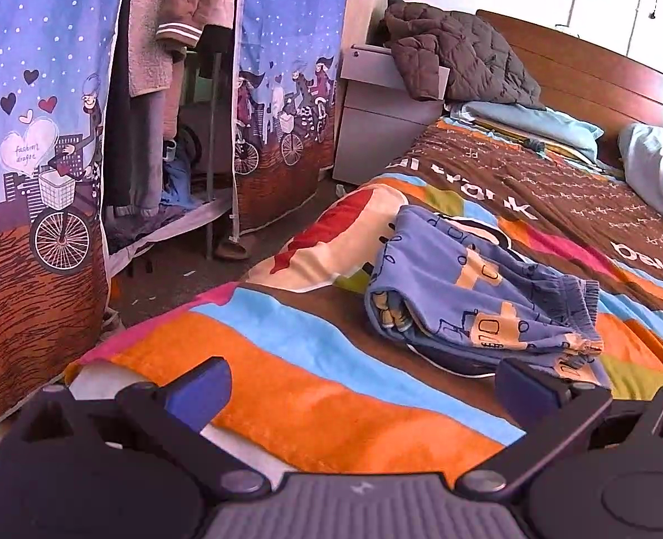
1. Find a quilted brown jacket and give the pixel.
x=459, y=52
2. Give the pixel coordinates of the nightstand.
x=381, y=125
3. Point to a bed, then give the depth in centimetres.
x=302, y=375, 21.9 cm
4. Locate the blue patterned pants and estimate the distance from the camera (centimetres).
x=481, y=297, 32.7 cm
